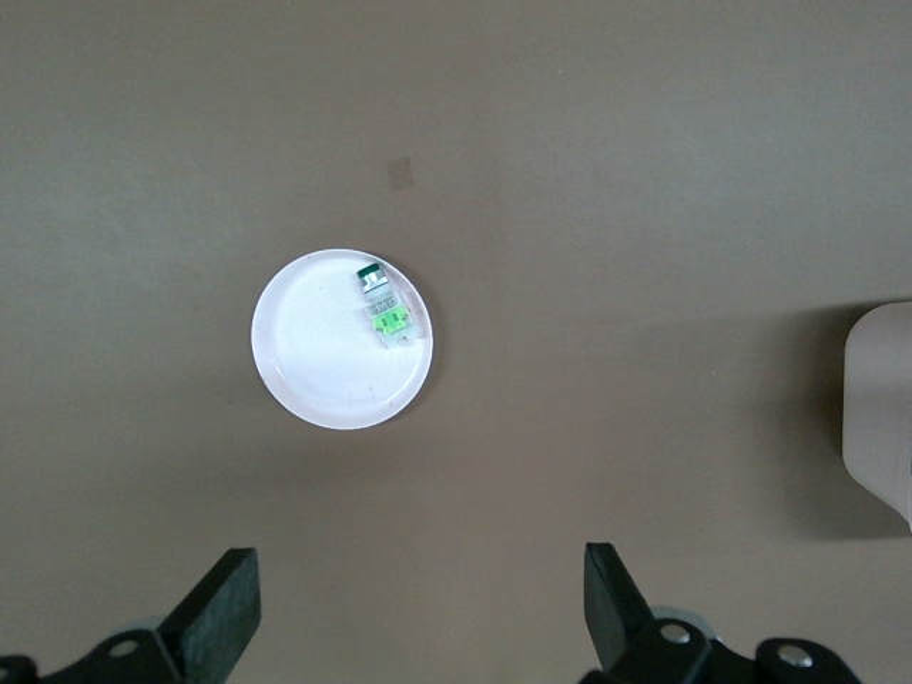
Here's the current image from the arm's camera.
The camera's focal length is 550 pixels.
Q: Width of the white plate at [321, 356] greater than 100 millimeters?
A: yes
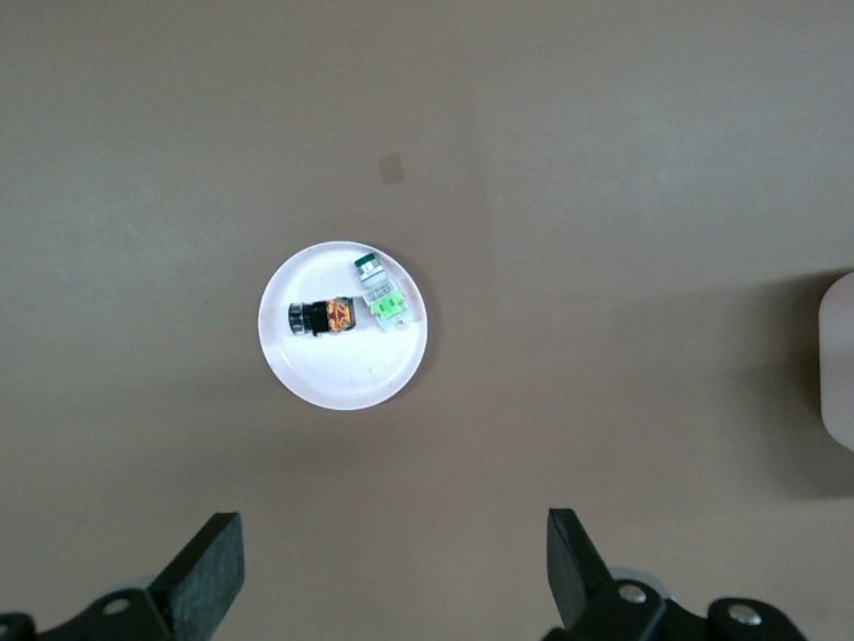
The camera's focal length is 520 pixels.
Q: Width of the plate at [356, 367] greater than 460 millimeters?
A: no
